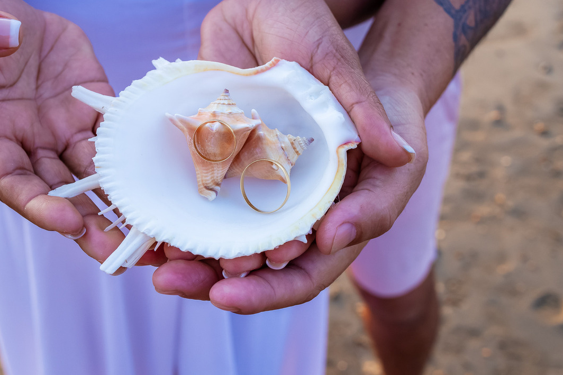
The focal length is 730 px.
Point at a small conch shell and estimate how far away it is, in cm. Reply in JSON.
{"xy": [215, 140], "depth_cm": 30.1}
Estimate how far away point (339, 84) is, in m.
0.29
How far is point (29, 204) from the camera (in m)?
0.28
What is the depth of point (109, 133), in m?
0.30
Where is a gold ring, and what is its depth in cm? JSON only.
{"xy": [287, 185], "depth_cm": 31.8}
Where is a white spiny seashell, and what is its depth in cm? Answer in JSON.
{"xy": [171, 175], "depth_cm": 32.2}
